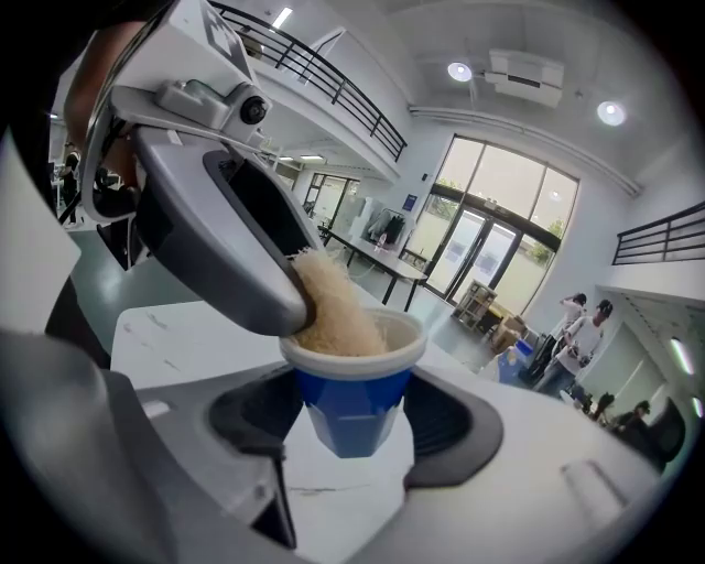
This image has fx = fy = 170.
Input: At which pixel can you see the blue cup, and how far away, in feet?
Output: (353, 402), 0.2 ft
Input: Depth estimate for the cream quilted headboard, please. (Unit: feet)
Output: Can't see any cream quilted headboard
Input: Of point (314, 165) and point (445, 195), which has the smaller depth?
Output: Point (445, 195)
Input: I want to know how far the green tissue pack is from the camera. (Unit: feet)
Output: Can't see any green tissue pack
